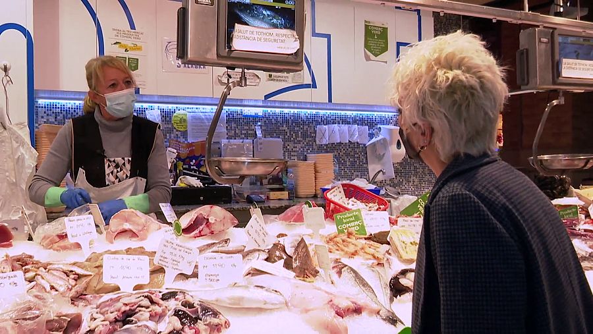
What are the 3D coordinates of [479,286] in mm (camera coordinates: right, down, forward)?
(382, 250, 1016)

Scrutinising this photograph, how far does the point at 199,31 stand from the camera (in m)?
1.93

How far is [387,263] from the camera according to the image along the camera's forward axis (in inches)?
70.7

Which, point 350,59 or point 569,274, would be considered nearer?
point 569,274

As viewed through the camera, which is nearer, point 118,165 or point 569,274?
point 569,274

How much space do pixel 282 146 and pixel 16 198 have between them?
2.78 metres

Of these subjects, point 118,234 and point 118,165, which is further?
point 118,165

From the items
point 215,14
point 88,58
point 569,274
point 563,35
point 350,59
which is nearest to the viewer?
point 569,274

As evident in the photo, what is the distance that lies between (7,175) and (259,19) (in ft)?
7.19

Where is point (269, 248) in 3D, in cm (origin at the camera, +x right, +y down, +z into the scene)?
(-11, 32, 192)

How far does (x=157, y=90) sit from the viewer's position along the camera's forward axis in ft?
14.4

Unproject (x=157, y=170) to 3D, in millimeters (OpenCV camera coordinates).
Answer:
(-872, 25, 3043)

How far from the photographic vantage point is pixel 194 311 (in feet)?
4.28

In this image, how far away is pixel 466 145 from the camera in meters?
1.15

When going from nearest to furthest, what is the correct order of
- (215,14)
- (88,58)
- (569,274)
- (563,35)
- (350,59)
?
1. (569,274)
2. (215,14)
3. (563,35)
4. (88,58)
5. (350,59)

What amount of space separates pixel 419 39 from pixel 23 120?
4.12m

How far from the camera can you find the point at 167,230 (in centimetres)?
217

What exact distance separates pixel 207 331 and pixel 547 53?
2564 mm

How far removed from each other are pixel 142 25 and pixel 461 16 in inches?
160

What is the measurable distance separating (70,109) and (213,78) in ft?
4.53

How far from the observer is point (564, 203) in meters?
2.86

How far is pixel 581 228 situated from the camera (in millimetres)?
2568

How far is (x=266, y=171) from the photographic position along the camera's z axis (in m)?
1.92
